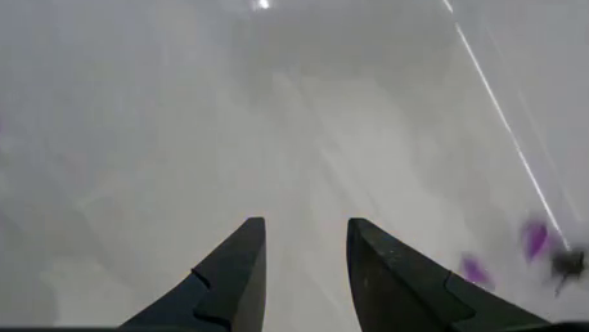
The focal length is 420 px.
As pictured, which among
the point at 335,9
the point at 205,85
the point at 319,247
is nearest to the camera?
the point at 335,9

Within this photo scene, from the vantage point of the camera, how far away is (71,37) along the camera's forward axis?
22.2 centimetres

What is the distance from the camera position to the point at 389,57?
0.21m

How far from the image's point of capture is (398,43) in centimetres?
20.7

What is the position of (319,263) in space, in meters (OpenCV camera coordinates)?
(0.015, 0.060, 0.262)

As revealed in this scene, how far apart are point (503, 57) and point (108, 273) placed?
0.890 feet

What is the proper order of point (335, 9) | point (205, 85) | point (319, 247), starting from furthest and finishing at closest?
point (319, 247)
point (205, 85)
point (335, 9)

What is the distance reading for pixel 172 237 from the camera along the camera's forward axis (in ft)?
0.87

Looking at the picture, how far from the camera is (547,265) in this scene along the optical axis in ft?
0.81

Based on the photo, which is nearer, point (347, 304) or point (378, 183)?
point (378, 183)

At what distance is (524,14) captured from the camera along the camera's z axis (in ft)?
0.65

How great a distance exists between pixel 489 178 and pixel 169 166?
17.9 centimetres

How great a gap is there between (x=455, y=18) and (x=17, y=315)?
1.181ft

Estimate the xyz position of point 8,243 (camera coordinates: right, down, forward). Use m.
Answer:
(-0.200, 0.054, 0.285)

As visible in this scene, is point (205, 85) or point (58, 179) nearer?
point (205, 85)

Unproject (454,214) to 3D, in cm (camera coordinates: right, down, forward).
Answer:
(8.9, 2.7, 24.0)

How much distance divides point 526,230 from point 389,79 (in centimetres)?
11.7

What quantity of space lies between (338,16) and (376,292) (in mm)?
153

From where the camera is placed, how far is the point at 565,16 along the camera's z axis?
195 mm

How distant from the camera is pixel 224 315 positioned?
0.199ft

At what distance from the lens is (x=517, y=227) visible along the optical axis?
0.785ft

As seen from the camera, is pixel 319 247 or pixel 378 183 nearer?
pixel 378 183

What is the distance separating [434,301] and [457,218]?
0.612 ft
